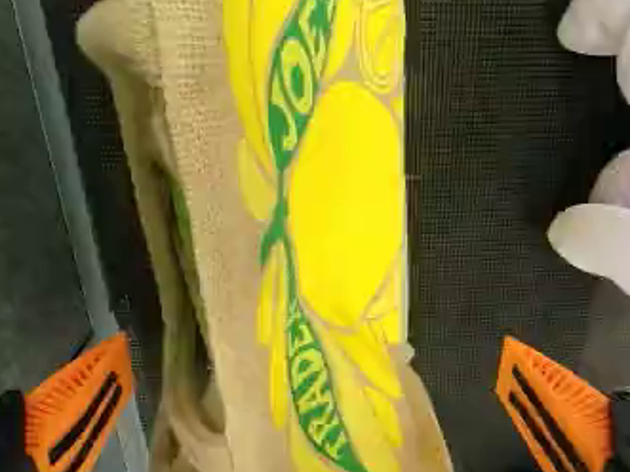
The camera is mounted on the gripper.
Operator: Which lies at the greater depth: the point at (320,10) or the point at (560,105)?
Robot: The point at (560,105)
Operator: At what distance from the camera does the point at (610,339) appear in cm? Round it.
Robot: 51 cm
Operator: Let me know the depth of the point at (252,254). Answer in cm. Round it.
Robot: 16 cm
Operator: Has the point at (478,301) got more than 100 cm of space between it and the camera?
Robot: Nope
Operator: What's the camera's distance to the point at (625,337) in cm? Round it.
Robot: 51 cm
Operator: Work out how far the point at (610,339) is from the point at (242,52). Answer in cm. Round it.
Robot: 53 cm
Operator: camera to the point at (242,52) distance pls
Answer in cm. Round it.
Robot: 16 cm
